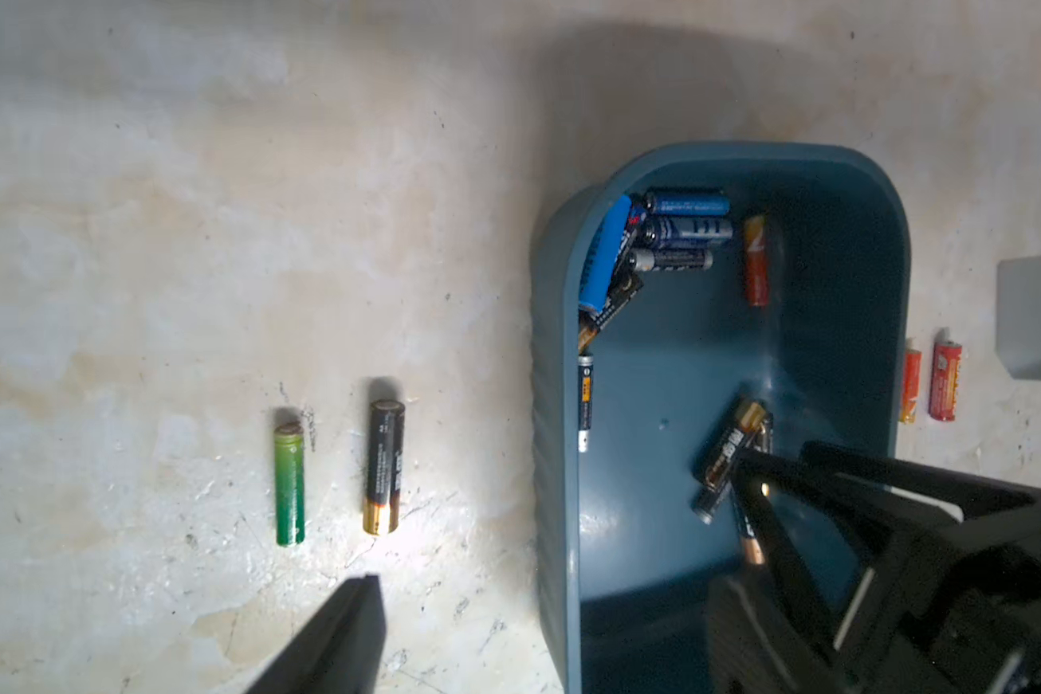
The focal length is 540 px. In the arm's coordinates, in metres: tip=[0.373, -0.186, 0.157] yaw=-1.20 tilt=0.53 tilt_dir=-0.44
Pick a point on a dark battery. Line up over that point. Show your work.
Dark battery: at (385, 415)
Going straight down, the gripper lands at: (426, 391)
Error right in the picture ~ -0.018 m
Error up in the picture ~ -0.004 m
Picture right, in the arm's axes = (cos(yaw), sin(yaw)) = (cos(-1.20), sin(-1.20)) = (0.362, -0.932)
Picture up, in the arm's axes = (-sin(yaw), cos(yaw)) = (0.932, 0.362)
Move = error right * picture right + error up * picture up = -0.018 * (0.362, -0.932) + (-0.004) * (0.932, 0.362) = (-0.010, 0.015) m
New position = tip + move = (0.373, -0.186) + (-0.010, 0.015) = (0.363, -0.171) m
Length of the move = sqrt((-0.010)**2 + 0.015**2) = 0.018 m
Lined up before the move (within 0.02 m)? 0.018 < 0.02, so yes
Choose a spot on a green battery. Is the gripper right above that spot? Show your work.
Green battery: at (289, 435)
Going straight down, the gripper lands at: (426, 391)
Error right in the picture ~ -0.051 m
Error up in the picture ~ -0.008 m
Picture right, in the arm's axes = (cos(yaw), sin(yaw)) = (cos(-1.20), sin(-1.20)) = (0.362, -0.932)
Picture up, in the arm's axes = (-sin(yaw), cos(yaw)) = (0.932, 0.362)
Move = error right * picture right + error up * picture up = -0.051 * (0.362, -0.932) + (-0.008) * (0.932, 0.362) = (-0.026, 0.045) m
New position = tip + move = (0.373, -0.186) + (-0.026, 0.045) = (0.347, -0.141) m
Length of the move = sqrt((-0.026)**2 + 0.045**2) = 0.052 m
Lined up (within 0.02 m)? 0.052 >= 0.02, so no
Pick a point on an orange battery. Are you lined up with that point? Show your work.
Orange battery: at (948, 352)
Going straight down, the gripper lands at: (426, 391)
Error right in the picture ~ 0.325 m
Error up in the picture ~ -0.009 m, ignoring height (the point only appears above the landing spot because of the viewpoint)
Picture right, in the arm's axes = (cos(yaw), sin(yaw)) = (cos(-1.20), sin(-1.20)) = (0.362, -0.932)
Picture up, in the arm's axes = (-sin(yaw), cos(yaw)) = (0.932, 0.362)
Move = error right * picture right + error up * picture up = 0.325 * (0.362, -0.932) + (-0.009) * (0.932, 0.362) = (0.109, -0.306) m
New position = tip + move = (0.373, -0.186) + (0.109, -0.306) = (0.482, -0.492) m
Length of the move = sqrt(0.109**2 + (-0.306)**2) = 0.325 m
Lined up (within 0.02 m)? 0.325 >= 0.02, so no
